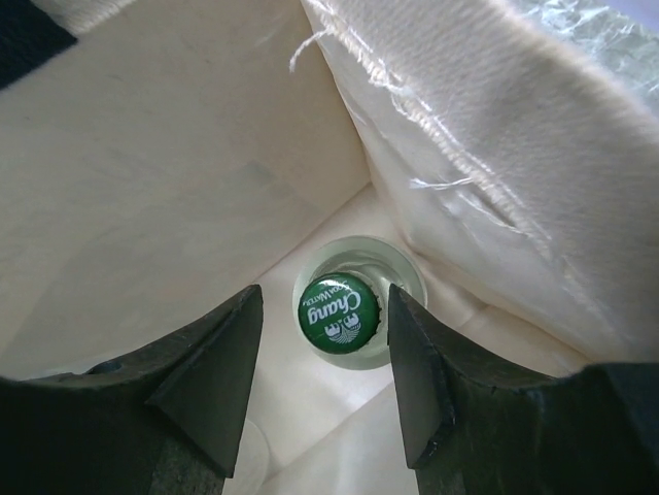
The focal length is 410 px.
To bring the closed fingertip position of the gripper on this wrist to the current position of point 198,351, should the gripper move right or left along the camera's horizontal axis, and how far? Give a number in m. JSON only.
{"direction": "left", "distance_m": 0.025}

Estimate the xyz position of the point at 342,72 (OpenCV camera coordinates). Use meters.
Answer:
(0.001, -0.036, 0.084)

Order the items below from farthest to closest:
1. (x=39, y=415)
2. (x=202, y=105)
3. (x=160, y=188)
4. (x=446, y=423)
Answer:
(x=160, y=188), (x=202, y=105), (x=446, y=423), (x=39, y=415)

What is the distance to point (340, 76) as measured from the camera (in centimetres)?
8.9

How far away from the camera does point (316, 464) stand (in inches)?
11.27

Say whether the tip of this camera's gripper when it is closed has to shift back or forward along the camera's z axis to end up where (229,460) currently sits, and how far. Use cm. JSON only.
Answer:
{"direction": "back", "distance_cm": 4.3}

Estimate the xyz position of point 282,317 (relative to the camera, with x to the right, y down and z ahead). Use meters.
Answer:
(-0.042, 0.054, 0.308)

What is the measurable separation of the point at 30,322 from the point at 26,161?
91 millimetres

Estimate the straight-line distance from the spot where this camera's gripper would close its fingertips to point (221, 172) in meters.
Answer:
0.061

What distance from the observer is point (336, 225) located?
29.9 centimetres

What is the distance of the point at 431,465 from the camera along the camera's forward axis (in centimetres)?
7.7

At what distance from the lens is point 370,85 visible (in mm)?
74

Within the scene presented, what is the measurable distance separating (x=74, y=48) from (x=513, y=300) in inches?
4.17

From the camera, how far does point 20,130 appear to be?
0.311 ft

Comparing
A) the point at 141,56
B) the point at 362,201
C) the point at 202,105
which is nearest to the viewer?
the point at 141,56

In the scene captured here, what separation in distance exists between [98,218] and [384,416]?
220 millimetres

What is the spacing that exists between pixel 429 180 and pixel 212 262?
18.0 cm

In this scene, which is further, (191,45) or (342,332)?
(342,332)

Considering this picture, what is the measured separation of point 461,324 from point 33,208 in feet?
0.814

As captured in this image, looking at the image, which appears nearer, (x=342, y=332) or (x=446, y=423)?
(x=446, y=423)

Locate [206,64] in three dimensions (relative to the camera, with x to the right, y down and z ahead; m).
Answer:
(-0.033, -0.045, 0.101)

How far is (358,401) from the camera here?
0.961 ft

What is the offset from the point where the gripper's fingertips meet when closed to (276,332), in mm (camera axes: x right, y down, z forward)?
(-41, 48, 159)

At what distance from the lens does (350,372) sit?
29.5cm

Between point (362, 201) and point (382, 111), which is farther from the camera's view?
point (362, 201)

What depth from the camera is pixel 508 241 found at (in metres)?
0.070

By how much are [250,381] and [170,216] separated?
78 mm
